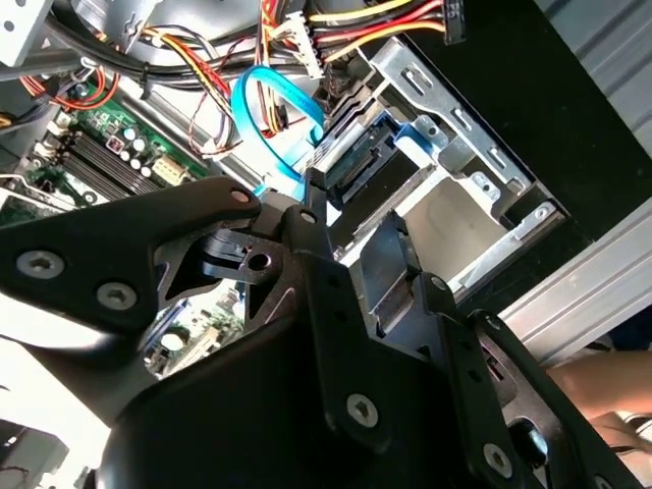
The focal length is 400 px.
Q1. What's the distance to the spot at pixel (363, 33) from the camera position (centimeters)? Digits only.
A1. 13.4

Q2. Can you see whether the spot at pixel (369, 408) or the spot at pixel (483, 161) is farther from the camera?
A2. spot at pixel (483, 161)

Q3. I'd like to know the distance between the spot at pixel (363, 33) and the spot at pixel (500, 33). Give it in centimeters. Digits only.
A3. 4.7

